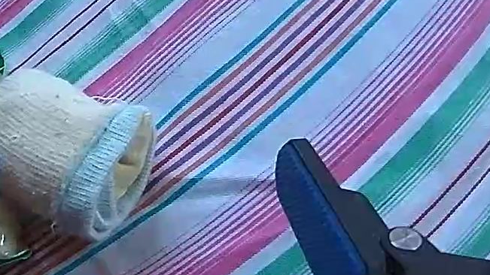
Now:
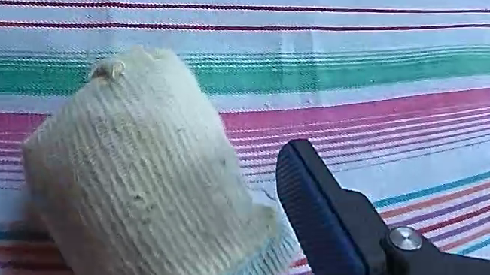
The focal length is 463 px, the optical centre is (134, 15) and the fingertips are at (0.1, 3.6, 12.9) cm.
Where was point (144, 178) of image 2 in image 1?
[13, 127]
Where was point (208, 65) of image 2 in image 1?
[74, 61]
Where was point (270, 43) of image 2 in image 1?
[104, 20]
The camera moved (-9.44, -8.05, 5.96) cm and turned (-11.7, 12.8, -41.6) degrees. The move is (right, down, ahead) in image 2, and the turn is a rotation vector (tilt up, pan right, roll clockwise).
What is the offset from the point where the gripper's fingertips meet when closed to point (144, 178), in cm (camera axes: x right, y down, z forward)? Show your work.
Same point in image 1: (13, 127)
Lens distortion: small
Without the rotation = (13, 127) rotated by (11.7, -12.8, 41.6) degrees = (-112, -112)
Shift in y = -112 − 178 = -290 px
Pixels from centre = -112 − 15 = -127 px
Depth = (focal length × move down − pixels from centre × move ahead) ÷ shift = (463 × (-8.05) − (-127) × 5.96) ÷ (-290) = (-3727.15 − (-756.92)) ÷ (-290) = -2970.23 ÷ (-290) = 10.2 cm
Right of the camera ≈ 0.2 cm
Down from the camera ≈ 3.8 cm
Offset = (right, down, depth) − fingertips = (0.2, 3.8, 10.2) − (0.1, 3.6, 12.9) = (0.1, 0.2, -2.7) cm
Between the fingers? maybe
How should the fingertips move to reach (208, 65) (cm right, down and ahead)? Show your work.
Same point in image 1: (74, 61)
Lens distortion: small
Without the rotation = (74, 61) rotated by (11.7, -12.8, 41.6) degrees = (-11, -119)
Shift in x = -11 − 208 = -219 px
Pixels from centre = -11 − 134 = -145 px
Depth = (focal length × move right − pixels from centre × move ahead) ÷ shift = (463 × (-9.44) − (-145) × 5.96) ÷ (-219) = (-4370.72 − (-864.2)) ÷ (-219) = -3506.52 ÷ (-219) = 16.0 cm
Right of the camera = (x − centre x) × depth ÷ focal length = (208 − 134) × 16.0 ÷ 463 = 2.6 cm
Down from the camera = (y − centre y) × depth ÷ focal length = (65 − 15) × 16.0 ÷ 463 = 1.7 cm
Offset = (right, down, depth) − fingertips = (2.6, 1.7, 16.0) − (0.1, 3.6, 12.9) = (2.5, -1.9, 3.1) cm
Between the fingers? no
